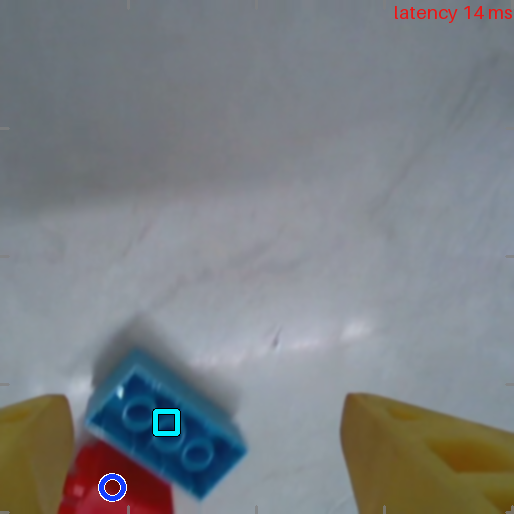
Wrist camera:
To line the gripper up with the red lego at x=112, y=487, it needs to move four centimetres to the left.
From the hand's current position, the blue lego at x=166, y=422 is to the left.
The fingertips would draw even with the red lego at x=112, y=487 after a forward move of four centimetres.
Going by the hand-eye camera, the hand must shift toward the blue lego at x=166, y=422 down.
